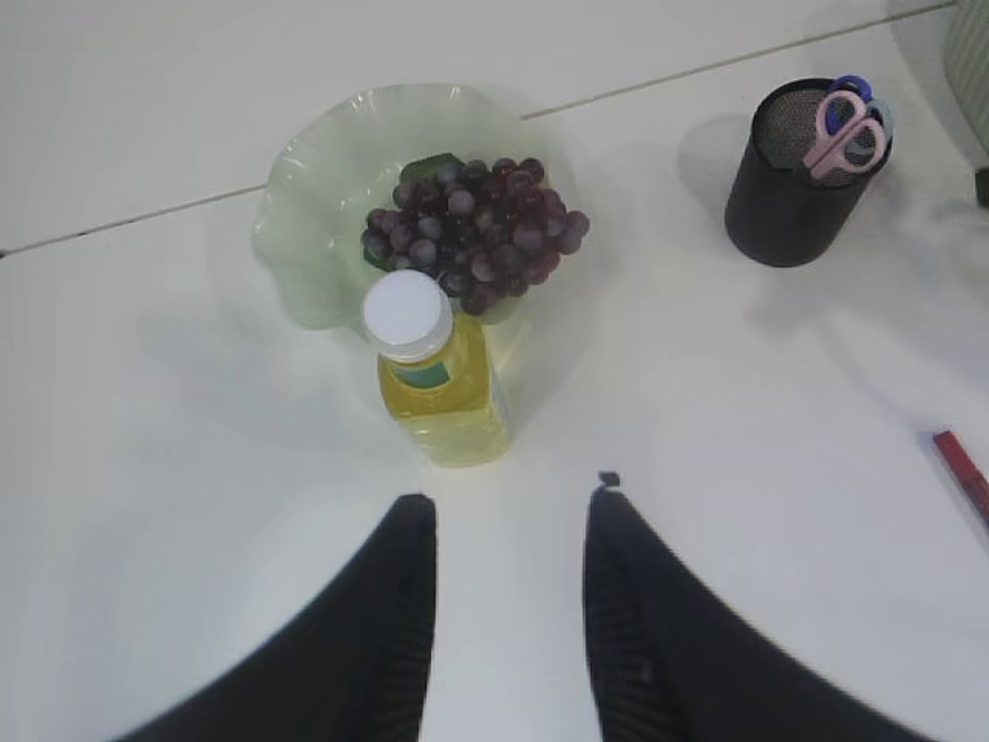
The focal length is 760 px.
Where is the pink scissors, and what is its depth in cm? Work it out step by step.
Location: (825, 158)
Edges: (816, 131), (885, 149)
Size in the image = √((885 - 816)² + (149 - 131)²) = 71 px
Actual size ≈ 4.4 cm
Depth = focal length × actual size / size in the image = 760 × 4.4 / 71 = 47.1 cm
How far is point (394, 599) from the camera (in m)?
0.085
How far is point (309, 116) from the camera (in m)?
0.652
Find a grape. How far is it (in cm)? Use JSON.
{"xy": [461, 201], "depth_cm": 51.0}
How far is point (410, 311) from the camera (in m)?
0.346
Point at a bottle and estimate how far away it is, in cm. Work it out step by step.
Location: (438, 379)
Edges: (381, 385), (487, 352)
Size in the image = √((487 - 381)² + (385 - 352)²) = 111 px
Actual size ≈ 6.0 cm
Depth = focal length × actual size / size in the image = 760 × 6.0 / 111 = 41.1 cm
